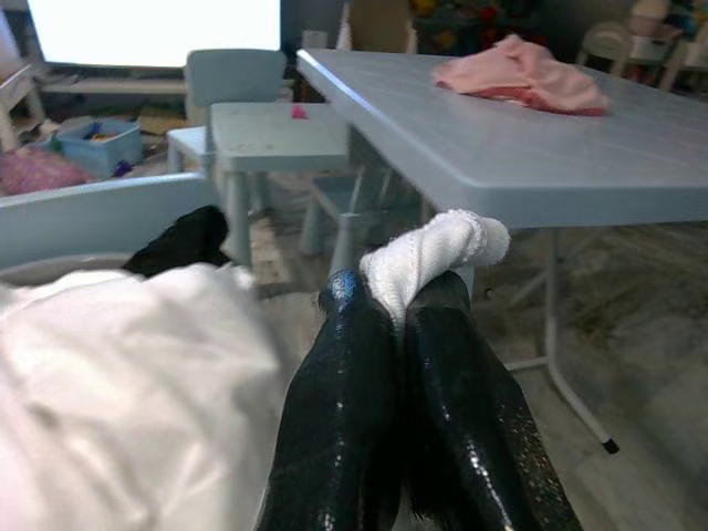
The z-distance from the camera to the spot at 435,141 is 48.8 cm.
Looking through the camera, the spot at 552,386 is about 117.1 cm away.
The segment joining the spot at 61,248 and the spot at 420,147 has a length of 41.2 cm.
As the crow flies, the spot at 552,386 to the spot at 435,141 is 92.3 cm.
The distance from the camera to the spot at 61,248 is 49.7 cm.
